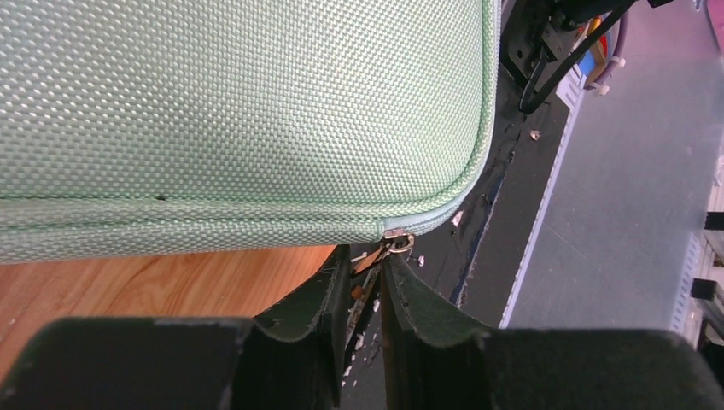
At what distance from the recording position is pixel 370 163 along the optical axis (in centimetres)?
11.2

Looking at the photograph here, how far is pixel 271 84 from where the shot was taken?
95mm

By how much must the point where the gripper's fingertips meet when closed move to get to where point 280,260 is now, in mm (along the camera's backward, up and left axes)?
(-42, -9, 44)

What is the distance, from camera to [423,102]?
0.393 feet

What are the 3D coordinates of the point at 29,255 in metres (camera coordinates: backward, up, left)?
(-0.076, -0.010, 0.071)

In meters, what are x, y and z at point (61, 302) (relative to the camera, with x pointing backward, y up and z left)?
(-0.143, -0.037, 0.121)

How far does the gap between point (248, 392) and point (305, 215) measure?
0.075 m

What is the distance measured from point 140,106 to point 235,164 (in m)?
0.024

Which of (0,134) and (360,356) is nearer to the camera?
(0,134)

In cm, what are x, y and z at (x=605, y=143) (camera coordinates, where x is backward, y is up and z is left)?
(-37.7, 6.8, -24.4)

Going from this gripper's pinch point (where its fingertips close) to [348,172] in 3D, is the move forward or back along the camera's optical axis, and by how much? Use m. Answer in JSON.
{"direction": "back", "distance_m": 0.041}

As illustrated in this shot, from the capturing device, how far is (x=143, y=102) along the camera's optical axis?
0.082 m

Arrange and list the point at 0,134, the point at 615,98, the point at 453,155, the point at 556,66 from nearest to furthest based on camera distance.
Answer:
the point at 0,134 < the point at 453,155 < the point at 556,66 < the point at 615,98

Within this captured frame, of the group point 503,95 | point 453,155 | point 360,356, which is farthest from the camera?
point 503,95

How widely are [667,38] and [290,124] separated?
56.8 cm

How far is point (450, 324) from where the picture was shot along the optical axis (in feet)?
0.242

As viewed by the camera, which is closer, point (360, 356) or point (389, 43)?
point (389, 43)

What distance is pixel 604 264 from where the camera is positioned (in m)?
0.383

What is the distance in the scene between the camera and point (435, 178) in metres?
0.126

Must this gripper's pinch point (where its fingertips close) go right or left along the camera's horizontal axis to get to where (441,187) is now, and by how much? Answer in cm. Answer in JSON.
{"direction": "right", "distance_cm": 2.7}

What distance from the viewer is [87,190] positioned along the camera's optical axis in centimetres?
7.9

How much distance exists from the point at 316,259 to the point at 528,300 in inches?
7.90

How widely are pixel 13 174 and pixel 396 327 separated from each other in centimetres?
8.2

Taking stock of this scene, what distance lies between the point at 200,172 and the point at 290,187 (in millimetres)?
23

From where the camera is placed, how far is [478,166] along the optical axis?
5.38 inches

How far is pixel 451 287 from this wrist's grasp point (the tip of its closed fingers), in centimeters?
13.1

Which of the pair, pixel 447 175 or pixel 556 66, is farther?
pixel 556 66
